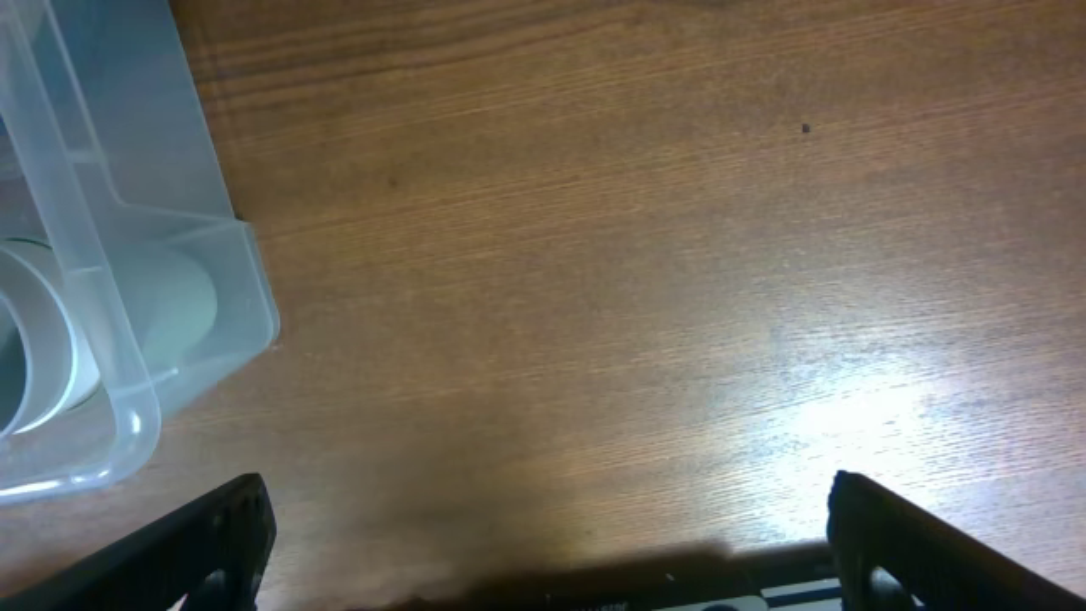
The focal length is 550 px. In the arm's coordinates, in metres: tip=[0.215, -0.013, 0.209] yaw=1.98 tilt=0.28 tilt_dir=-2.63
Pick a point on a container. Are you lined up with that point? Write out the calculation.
Container: at (123, 204)
Going straight down, the gripper lands at: (551, 309)
Error right in the image ≈ -0.234 m
Error up in the image ≈ 0.058 m
Image right, in the arm's axes = (cos(yaw), sin(yaw)) = (cos(1.98), sin(1.98)) = (-0.398, 0.917)
Image up, in the arm's axes = (-sin(yaw), cos(yaw)) = (-0.917, -0.398)
Move = error right × image right + error up × image up = -0.234 × (-0.398, 0.917) + 0.058 × (-0.917, -0.398) = (0.040, -0.238) m
Target = tip + move = (0.215, -0.013) + (0.040, -0.238) = (0.255, -0.251) m
Length of the move = √(0.040² + (-0.238)²) = 0.241 m
Lined up (within 0.02 m)? 0.241 ≥ 0.02, so no
